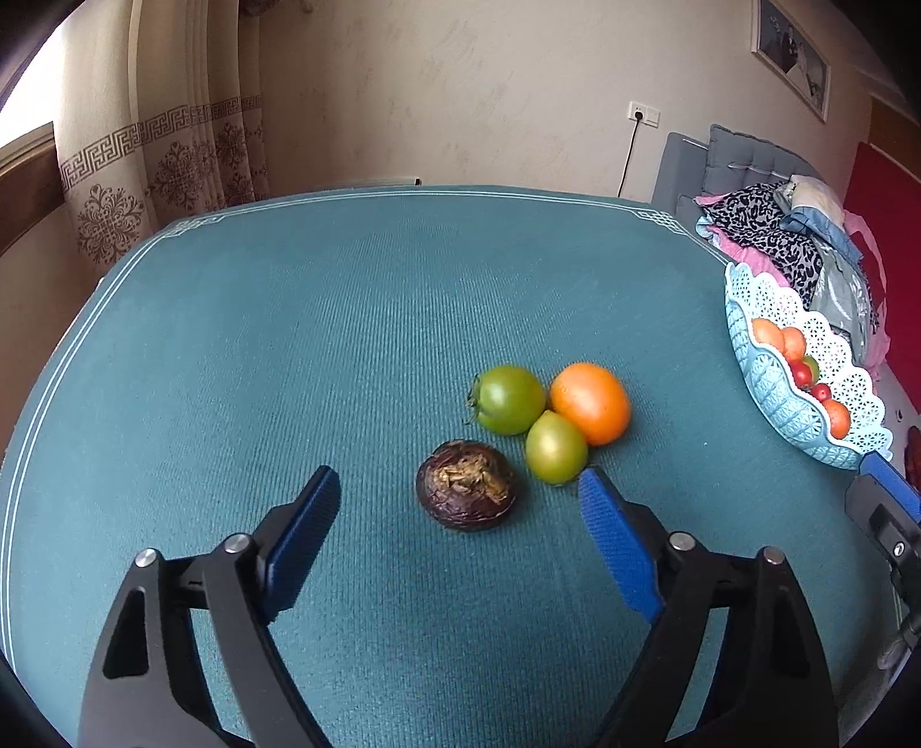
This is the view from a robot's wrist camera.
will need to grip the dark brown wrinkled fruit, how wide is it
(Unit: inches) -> 1.5 in wide.
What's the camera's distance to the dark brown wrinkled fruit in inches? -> That's 5.1 in.
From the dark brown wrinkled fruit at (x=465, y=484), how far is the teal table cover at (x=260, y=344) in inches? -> Around 6.2 in, point to point.
